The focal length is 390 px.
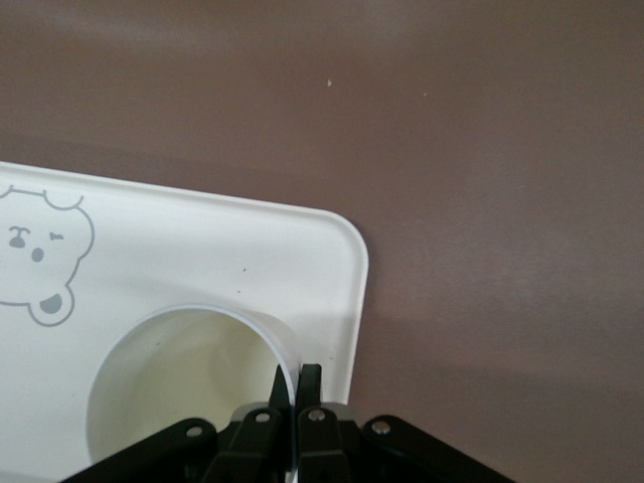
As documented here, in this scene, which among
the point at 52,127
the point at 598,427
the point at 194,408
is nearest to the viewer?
the point at 194,408

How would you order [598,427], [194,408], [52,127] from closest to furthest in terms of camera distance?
[194,408]
[598,427]
[52,127]

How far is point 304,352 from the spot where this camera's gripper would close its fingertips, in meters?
0.09

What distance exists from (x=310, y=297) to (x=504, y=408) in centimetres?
14.3

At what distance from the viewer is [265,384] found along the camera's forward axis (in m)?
0.24

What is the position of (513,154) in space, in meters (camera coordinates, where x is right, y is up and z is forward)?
(0.125, 0.059, 0.256)

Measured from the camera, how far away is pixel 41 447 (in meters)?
0.25

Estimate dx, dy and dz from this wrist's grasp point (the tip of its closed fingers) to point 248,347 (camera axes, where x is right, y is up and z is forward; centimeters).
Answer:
(-3.5, -0.3, 7.1)

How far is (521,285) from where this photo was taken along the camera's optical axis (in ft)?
0.82

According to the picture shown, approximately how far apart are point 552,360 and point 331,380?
0.14 meters

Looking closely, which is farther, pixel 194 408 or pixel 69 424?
pixel 69 424

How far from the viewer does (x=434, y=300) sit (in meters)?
0.25

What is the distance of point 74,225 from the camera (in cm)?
26.1

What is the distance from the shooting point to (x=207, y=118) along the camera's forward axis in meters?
0.26

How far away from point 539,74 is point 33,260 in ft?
1.19

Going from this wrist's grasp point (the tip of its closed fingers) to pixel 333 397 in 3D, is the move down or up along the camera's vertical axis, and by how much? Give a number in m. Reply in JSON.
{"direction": "down", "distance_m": 0.039}

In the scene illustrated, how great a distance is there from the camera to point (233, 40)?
26.7 cm

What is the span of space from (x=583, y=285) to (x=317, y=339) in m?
0.18

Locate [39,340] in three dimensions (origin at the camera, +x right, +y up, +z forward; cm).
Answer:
(-19.0, -6.5, 25.7)

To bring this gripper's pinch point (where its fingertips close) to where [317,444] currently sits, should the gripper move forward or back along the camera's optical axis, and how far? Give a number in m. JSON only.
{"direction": "back", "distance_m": 0.063}

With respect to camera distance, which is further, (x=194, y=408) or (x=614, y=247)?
(x=614, y=247)

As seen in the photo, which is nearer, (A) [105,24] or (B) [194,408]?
(B) [194,408]

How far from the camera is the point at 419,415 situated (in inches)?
9.79

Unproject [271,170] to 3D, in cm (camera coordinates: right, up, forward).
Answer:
(-3.6, 4.9, 26.1)

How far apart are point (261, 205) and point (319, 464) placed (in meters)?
0.19

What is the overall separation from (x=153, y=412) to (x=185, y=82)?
0.21m

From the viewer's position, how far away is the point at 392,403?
25.0cm
